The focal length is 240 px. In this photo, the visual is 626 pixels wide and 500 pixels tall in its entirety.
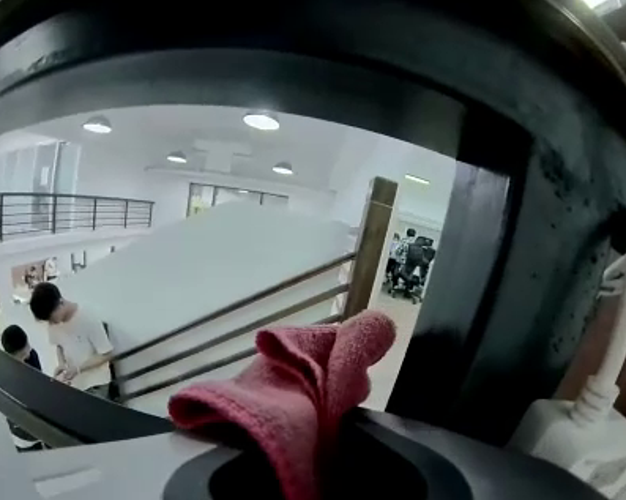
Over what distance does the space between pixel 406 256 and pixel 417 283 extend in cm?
50.0

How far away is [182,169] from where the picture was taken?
6347 millimetres

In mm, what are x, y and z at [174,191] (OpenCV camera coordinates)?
(-4169, -1863, 6732)

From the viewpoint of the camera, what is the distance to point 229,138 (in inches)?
212.02

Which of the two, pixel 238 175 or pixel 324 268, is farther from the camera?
pixel 238 175

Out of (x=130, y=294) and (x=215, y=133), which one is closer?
(x=130, y=294)

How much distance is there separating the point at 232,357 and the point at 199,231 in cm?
85.1

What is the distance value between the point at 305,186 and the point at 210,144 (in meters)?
2.68

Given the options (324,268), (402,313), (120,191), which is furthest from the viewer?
(120,191)

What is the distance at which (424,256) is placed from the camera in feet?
11.44

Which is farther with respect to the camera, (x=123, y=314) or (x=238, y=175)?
(x=238, y=175)

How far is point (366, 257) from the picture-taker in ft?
4.29

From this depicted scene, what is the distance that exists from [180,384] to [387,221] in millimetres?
1811

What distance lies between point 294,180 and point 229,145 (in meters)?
1.92

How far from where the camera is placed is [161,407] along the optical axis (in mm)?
1474

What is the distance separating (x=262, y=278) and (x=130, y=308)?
105.1 cm

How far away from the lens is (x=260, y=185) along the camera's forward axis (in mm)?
6748

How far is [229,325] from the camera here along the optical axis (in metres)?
1.44

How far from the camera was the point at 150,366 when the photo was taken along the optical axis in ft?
4.75

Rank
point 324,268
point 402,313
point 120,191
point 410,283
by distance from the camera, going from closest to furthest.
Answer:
1. point 324,268
2. point 402,313
3. point 410,283
4. point 120,191

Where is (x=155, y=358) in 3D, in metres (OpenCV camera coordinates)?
(-1.189, 0.758, 1.463)

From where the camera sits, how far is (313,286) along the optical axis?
1418 mm

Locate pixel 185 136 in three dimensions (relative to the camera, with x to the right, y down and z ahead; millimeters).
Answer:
(-3062, -2817, 5292)
